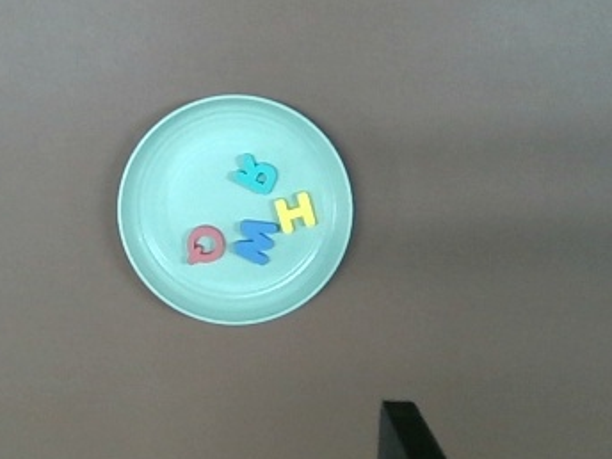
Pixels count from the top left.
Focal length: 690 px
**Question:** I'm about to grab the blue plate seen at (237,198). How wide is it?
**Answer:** 0.198 metres

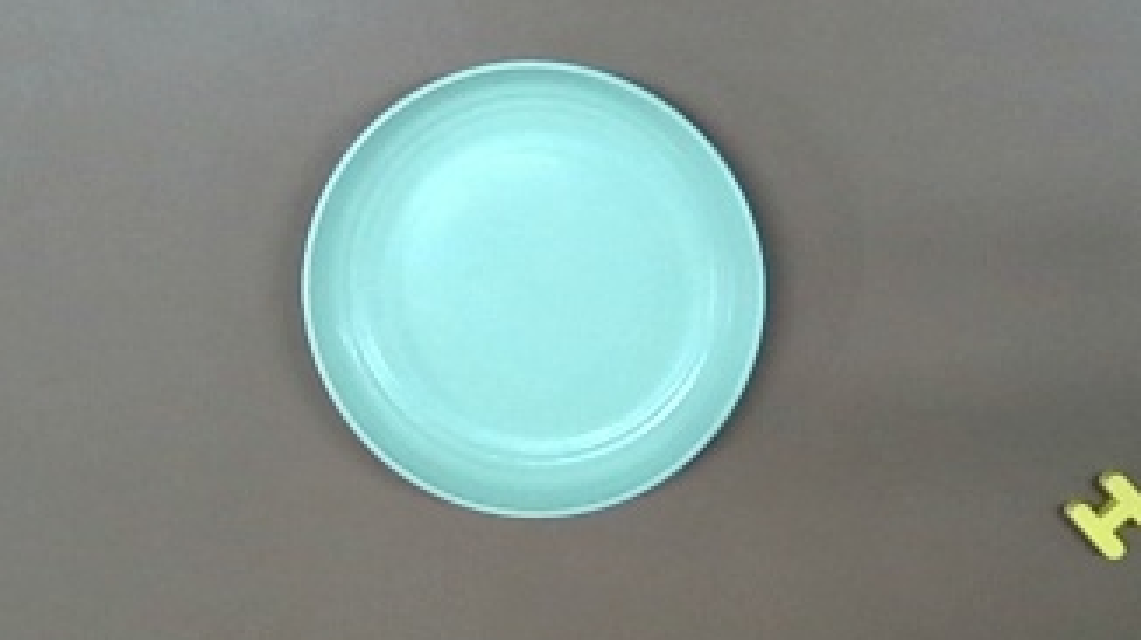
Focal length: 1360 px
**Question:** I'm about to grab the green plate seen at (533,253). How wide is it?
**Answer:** 0.198 metres

